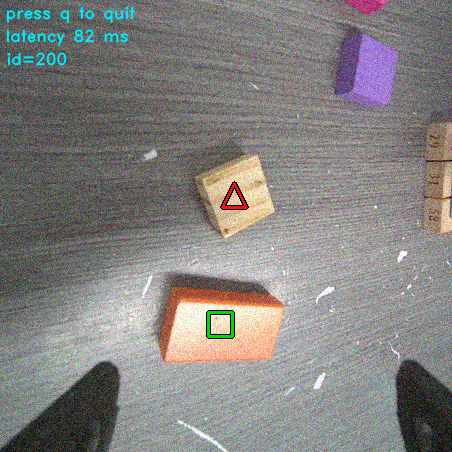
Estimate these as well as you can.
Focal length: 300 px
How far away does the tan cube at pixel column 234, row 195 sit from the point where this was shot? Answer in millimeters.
141

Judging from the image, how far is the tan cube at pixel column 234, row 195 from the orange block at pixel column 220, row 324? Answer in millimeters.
61

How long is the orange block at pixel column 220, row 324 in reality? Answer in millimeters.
63

